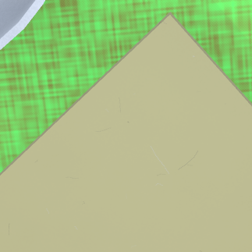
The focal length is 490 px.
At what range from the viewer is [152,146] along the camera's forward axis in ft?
0.63

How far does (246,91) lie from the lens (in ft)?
0.72

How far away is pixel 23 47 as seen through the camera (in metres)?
0.23

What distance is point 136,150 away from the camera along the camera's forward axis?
19.4cm

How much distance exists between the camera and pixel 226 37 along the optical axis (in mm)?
217

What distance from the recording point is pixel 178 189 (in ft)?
0.64

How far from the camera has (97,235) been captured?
0.660 ft

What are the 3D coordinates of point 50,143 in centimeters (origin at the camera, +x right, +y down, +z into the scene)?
(-3.0, 0.7, 19.7)

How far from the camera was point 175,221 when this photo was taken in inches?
7.74

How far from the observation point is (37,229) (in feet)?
0.67
